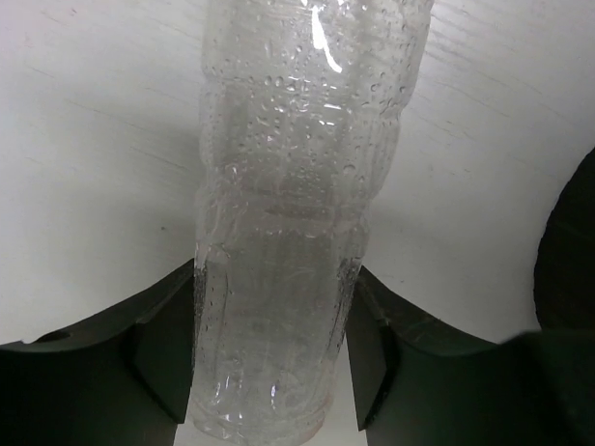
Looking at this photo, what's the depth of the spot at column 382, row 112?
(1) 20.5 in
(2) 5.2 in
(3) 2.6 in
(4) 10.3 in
(2)
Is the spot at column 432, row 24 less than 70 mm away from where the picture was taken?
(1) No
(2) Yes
(1)
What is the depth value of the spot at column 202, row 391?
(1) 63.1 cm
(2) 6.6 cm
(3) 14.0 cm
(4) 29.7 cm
(3)
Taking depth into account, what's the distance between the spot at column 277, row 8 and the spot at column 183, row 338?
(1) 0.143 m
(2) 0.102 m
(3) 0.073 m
(2)
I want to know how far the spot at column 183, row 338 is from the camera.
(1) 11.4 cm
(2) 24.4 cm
(1)
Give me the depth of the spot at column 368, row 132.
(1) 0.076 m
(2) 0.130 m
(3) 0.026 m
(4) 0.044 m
(2)
